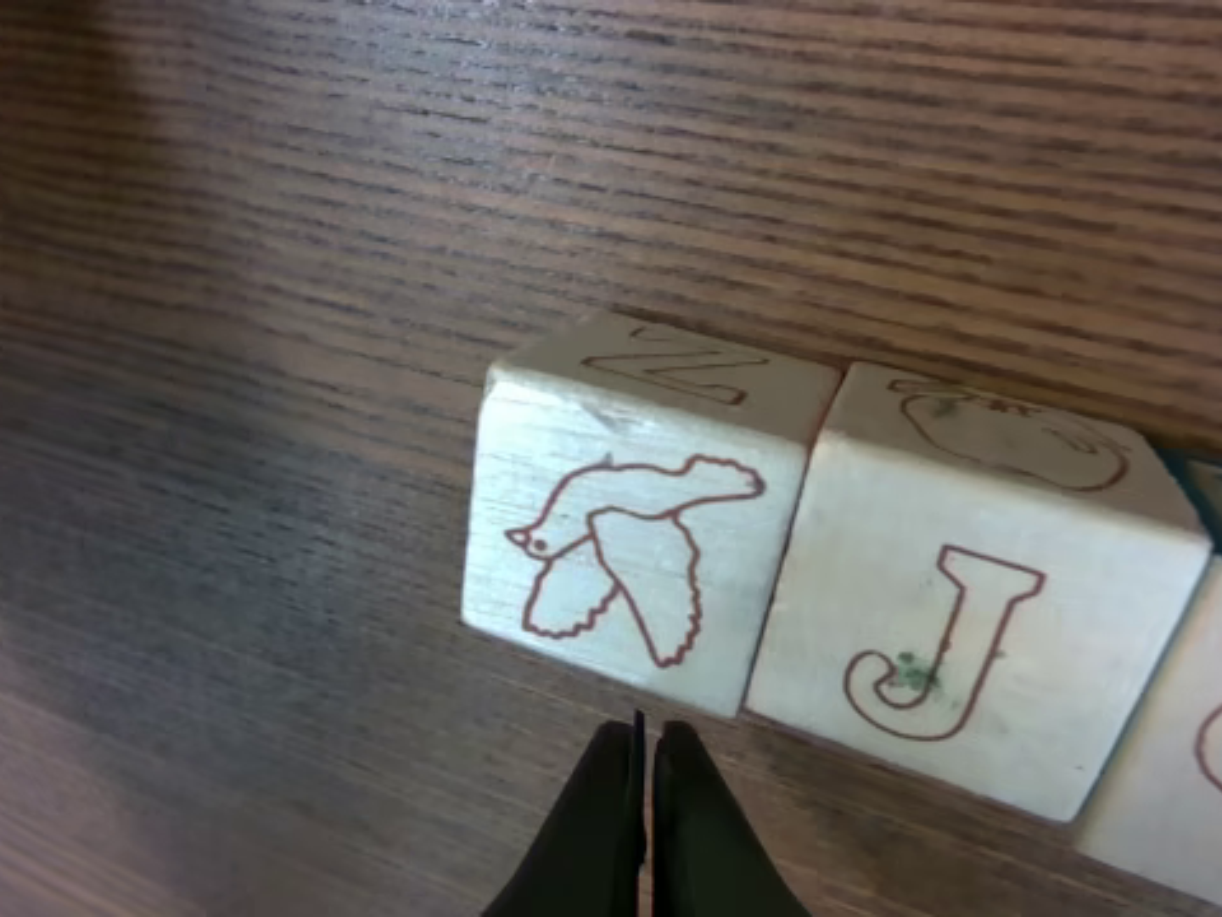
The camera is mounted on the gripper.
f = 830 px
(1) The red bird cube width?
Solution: 2.9 cm
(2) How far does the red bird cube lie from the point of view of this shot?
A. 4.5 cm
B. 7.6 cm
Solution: B.
